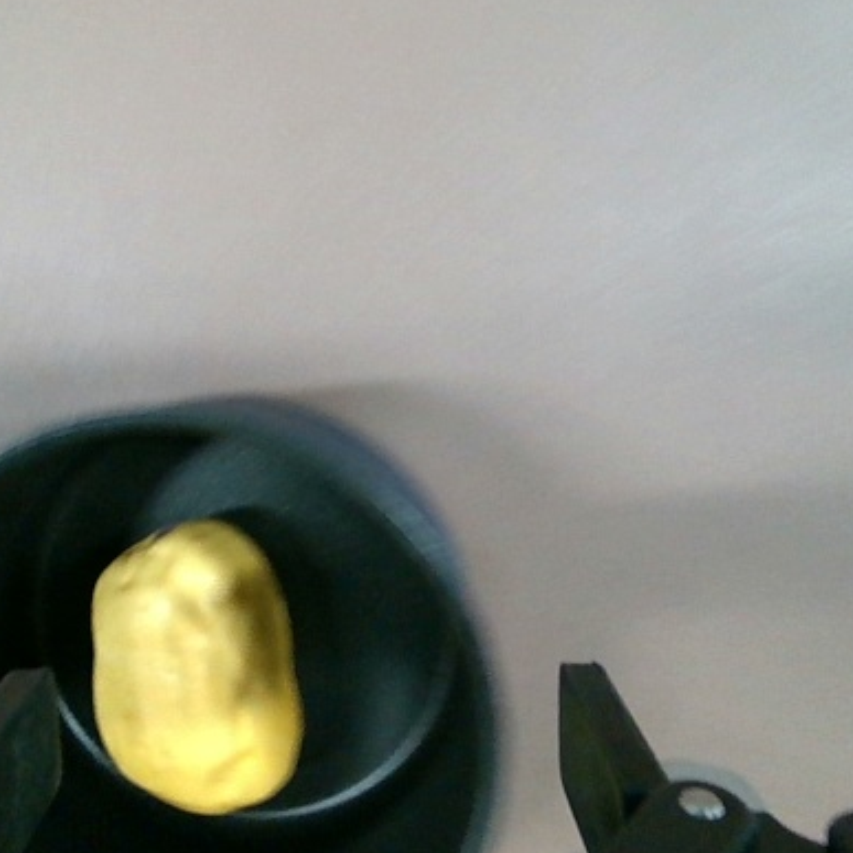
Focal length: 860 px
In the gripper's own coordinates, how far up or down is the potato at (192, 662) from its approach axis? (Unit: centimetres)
Move 2.7 centimetres down.
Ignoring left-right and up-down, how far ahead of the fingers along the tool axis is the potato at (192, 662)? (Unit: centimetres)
6.5 centimetres from the fingertips.
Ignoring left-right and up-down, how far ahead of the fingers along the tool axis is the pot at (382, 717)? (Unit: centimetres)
10.9 centimetres from the fingertips.
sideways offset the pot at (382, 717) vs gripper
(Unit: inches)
0.7 inches right, roughly.
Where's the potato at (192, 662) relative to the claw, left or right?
Should be left.
